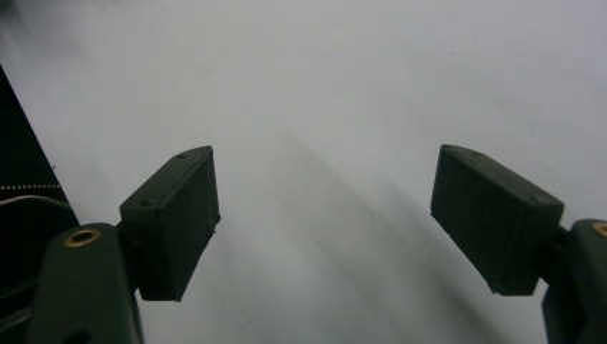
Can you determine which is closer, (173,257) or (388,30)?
(173,257)

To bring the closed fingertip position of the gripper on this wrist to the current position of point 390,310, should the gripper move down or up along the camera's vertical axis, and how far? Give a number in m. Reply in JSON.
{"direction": "down", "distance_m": 0.042}

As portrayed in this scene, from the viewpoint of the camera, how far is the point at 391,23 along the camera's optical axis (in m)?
0.16

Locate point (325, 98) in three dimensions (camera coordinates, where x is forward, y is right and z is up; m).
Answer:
(0.153, 0.011, 0.036)

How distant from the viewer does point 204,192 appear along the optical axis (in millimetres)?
90

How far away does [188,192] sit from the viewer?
0.258 ft

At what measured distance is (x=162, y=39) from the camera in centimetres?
20.2

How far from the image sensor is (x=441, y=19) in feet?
0.52

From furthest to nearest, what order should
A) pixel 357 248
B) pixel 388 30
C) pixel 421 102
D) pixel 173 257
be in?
pixel 388 30 → pixel 421 102 → pixel 357 248 → pixel 173 257

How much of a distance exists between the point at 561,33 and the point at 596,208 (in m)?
0.08

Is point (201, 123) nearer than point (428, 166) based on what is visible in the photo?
No

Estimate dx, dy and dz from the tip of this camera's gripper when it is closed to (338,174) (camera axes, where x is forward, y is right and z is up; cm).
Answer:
(2.3, 0.7, 0.5)

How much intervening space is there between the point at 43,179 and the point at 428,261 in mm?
205

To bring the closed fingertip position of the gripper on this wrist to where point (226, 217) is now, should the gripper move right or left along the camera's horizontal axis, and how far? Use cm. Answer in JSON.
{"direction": "left", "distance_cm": 4.3}

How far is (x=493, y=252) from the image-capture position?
2.87 inches

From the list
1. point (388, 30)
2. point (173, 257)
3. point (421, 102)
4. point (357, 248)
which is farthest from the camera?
point (388, 30)

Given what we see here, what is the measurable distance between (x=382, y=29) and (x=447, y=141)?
0.240 ft

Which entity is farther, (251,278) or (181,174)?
(251,278)

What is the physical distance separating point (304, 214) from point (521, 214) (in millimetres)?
81

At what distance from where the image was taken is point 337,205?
0.13 m

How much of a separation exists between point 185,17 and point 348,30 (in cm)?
11.3

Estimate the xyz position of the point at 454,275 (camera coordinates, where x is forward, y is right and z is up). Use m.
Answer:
(0.109, 0.053, -0.037)

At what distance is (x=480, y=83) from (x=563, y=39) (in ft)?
0.14

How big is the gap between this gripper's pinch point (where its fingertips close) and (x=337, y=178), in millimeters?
23

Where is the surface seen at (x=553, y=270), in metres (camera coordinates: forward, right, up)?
(0.064, 0.052, -0.020)

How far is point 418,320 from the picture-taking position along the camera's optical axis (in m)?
0.10

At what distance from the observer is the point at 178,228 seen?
7.3 centimetres
